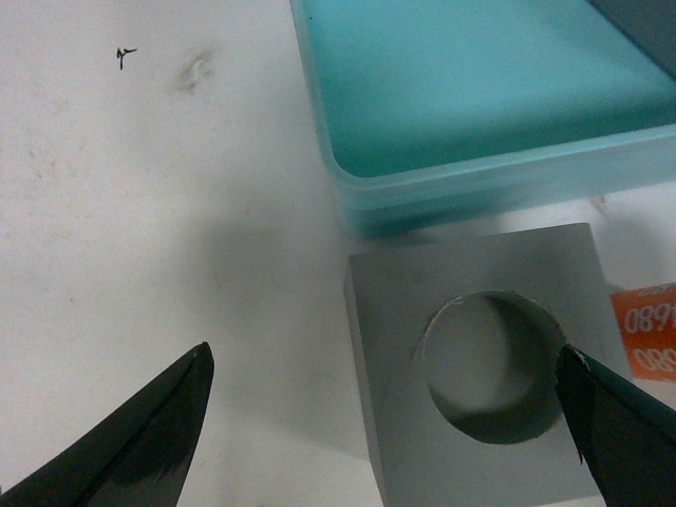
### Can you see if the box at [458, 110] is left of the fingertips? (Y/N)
N.

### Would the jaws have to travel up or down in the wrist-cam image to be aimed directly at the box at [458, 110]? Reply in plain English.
Direction: up.

